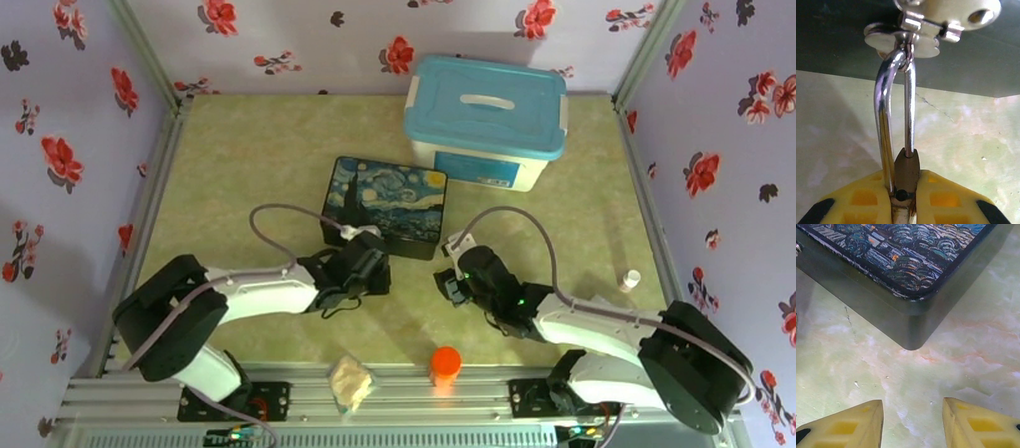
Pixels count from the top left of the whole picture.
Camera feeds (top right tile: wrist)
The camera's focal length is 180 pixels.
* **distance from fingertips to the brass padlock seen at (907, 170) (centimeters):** 1.4
